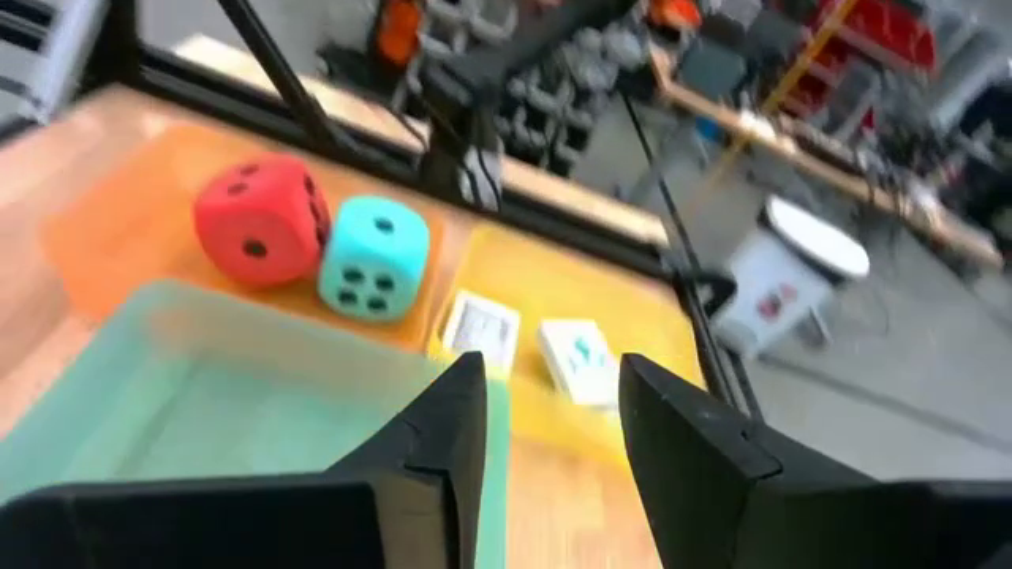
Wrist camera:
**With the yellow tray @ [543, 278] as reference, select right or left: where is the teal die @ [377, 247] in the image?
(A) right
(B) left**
B

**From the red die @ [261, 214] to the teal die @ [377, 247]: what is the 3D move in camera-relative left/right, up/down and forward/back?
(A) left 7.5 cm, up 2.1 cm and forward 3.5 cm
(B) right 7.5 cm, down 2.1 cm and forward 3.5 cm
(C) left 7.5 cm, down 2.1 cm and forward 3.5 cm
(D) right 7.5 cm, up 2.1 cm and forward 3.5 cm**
B

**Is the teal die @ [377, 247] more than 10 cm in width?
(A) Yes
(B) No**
B

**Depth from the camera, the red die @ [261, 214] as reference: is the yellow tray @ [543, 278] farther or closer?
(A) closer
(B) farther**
B

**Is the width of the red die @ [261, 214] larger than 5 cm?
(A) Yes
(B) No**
A

